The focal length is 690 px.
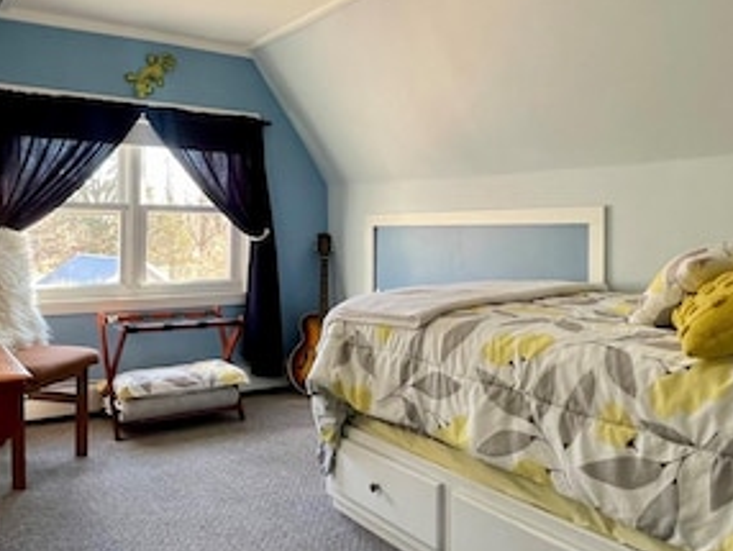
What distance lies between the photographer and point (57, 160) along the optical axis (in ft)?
12.8

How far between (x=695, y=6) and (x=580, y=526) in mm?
1826

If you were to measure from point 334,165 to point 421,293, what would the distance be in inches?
90.3

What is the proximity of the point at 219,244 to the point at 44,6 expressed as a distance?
1.87m

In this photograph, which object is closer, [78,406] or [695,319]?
[695,319]

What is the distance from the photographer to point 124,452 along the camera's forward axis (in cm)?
352

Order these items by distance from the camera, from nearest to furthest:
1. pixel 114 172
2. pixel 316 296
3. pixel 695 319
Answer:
pixel 695 319, pixel 114 172, pixel 316 296

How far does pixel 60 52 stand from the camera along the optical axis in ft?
12.9

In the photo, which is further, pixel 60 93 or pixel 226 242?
pixel 226 242

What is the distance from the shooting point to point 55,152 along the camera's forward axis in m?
3.89

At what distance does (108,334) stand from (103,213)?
0.77m

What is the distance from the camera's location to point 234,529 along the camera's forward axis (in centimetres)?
267

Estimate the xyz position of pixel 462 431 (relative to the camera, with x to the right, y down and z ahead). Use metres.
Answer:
(0.29, 0.48, 2.22)

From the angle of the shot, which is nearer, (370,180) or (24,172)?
(24,172)

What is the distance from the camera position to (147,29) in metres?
4.13

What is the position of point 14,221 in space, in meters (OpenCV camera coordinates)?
(-2.02, -0.32, 3.78)

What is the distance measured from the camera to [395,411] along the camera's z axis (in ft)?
8.18

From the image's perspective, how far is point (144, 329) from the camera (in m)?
4.04

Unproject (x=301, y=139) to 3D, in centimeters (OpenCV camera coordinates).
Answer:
(-50, -101, 494)

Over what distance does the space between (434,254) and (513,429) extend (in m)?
2.31

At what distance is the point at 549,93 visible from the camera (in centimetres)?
320

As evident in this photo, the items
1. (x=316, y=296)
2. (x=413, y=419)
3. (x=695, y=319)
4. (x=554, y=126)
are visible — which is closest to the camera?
(x=695, y=319)

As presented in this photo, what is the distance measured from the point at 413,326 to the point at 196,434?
1899 millimetres
